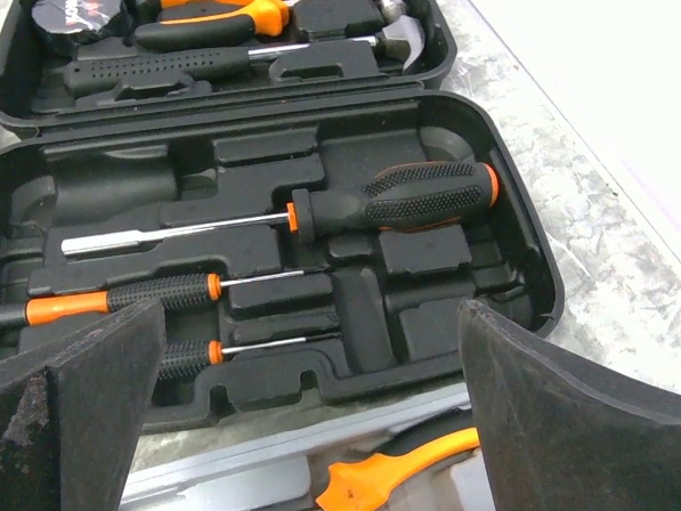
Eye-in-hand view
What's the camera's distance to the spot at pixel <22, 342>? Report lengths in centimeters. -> Approximately 19.2 centimeters.
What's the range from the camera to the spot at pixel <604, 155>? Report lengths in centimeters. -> 28.4 centimeters, roughly.
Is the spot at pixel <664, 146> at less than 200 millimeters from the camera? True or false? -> false
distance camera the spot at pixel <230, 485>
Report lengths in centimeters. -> The depth is 17.8 centimeters.
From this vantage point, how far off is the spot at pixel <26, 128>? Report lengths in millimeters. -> That's 240 millimeters.
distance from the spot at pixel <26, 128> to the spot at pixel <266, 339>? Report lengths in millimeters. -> Around 164 millimeters, point to point.
